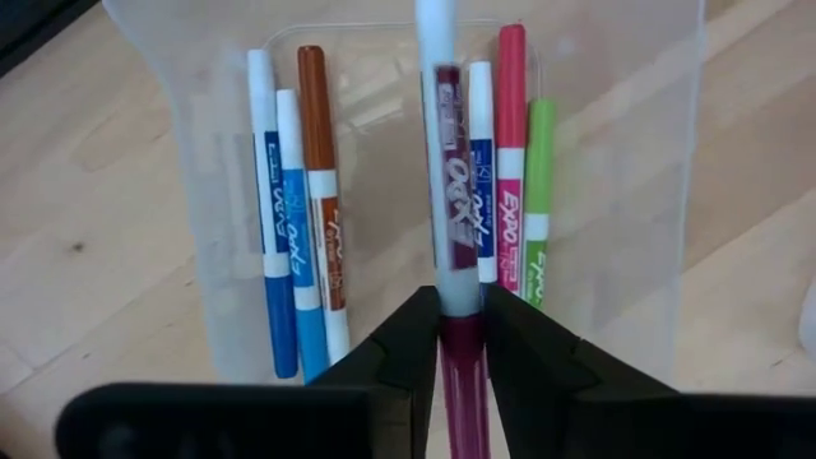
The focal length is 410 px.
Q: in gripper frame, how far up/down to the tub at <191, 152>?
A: Up by 29 millimeters
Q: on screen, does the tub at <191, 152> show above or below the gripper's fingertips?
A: Above
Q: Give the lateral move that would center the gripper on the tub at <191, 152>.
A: Left by 102 millimeters
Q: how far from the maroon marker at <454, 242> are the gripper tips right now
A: 25 millimeters
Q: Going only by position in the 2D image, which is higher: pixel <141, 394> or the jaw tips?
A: The jaw tips
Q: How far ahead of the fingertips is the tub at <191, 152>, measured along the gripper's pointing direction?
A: 75 millimeters
